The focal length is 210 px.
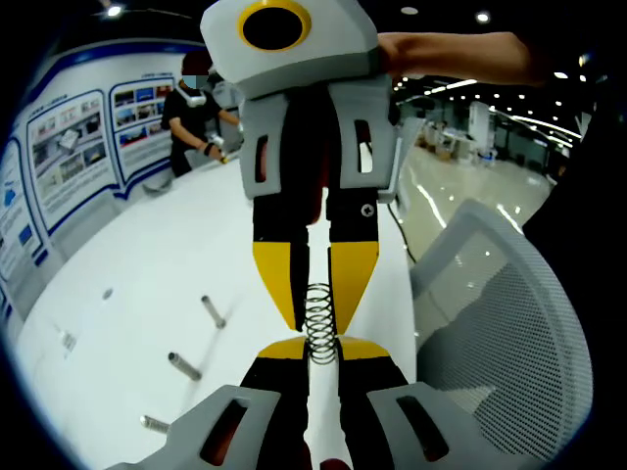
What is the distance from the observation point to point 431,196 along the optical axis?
2.484m

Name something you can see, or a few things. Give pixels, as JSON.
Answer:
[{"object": "spring", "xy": [319, 315]}]

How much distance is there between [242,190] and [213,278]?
0.442 metres

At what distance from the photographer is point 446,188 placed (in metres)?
2.738

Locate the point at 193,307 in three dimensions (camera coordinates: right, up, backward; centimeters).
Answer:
(-19.6, -10.8, -27.7)

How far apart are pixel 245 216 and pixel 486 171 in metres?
5.504

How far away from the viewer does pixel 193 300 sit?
11.42 inches

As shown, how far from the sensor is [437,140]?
4.228 metres

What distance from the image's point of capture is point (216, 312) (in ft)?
0.780

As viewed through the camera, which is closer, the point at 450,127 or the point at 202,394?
the point at 202,394

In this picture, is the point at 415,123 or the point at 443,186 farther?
the point at 443,186

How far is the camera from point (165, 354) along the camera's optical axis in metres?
0.201

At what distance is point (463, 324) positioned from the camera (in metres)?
0.201

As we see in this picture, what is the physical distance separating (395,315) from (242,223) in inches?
15.72

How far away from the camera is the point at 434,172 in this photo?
133.87 inches

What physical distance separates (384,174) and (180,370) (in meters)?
0.262

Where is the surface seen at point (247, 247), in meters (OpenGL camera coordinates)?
(-0.141, -0.015, -0.407)

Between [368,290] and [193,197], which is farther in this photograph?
[193,197]
